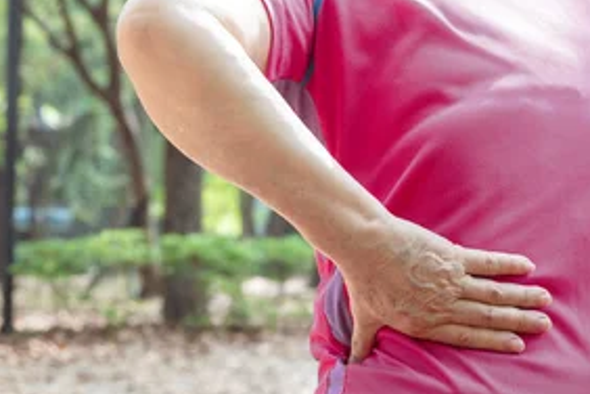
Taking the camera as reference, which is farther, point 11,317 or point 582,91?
point 11,317

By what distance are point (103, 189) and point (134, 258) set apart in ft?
54.6

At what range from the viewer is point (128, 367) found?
407 inches

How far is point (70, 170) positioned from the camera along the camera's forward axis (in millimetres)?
28580

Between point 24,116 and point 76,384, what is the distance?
2027 centimetres

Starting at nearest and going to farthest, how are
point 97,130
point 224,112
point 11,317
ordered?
point 224,112
point 11,317
point 97,130

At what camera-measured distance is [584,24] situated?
1.74 metres

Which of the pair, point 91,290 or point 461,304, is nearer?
point 461,304

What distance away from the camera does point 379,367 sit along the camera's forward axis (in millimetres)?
1580

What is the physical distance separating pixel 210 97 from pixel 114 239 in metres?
11.8

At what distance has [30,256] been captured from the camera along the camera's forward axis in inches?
505

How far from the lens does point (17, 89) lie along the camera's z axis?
41.7ft

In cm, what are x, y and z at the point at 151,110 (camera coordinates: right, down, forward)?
(-18, -11, 158)

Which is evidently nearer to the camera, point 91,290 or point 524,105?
point 524,105

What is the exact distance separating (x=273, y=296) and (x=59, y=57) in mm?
15626

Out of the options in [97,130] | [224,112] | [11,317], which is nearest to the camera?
[224,112]

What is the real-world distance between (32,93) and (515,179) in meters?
27.9

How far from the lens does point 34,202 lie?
31.3m

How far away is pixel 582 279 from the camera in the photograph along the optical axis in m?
1.57

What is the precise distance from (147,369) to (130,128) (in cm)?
946

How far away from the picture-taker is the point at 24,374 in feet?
32.7

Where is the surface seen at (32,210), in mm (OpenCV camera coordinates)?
(-6354, 336, 30761)

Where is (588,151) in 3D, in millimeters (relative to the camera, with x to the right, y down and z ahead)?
(359, -56, 1600)
